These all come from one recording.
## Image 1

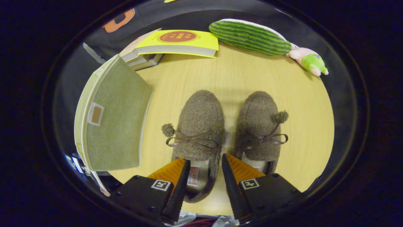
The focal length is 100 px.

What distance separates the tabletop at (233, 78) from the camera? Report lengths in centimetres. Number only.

23.8

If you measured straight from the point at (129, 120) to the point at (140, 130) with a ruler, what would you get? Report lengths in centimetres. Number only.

5.5

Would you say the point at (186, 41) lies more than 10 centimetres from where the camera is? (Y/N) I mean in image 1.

Y

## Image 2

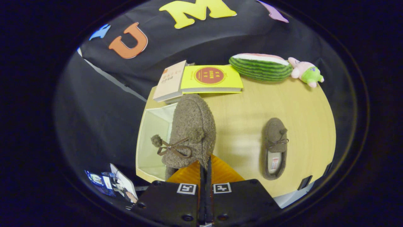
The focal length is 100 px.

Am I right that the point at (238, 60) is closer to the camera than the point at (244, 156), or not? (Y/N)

N

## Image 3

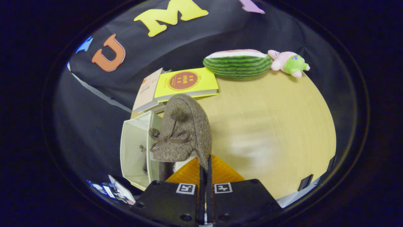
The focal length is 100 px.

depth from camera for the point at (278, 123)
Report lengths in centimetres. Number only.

25.6

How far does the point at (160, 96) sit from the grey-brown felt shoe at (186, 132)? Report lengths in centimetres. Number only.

31.3

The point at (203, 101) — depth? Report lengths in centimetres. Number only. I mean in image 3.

42.7

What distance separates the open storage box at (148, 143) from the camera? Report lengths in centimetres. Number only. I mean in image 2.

34.5

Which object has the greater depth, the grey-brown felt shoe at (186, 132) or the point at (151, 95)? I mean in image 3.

point at (151, 95)

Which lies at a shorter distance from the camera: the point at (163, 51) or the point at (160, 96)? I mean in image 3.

point at (160, 96)

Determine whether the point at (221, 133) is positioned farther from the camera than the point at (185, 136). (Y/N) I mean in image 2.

Y

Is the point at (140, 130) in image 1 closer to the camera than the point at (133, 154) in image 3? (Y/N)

Y

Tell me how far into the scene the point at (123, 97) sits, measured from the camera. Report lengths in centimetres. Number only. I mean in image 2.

73.9

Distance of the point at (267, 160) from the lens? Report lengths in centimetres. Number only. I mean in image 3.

21.6

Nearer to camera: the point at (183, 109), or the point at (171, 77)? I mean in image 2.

point at (183, 109)

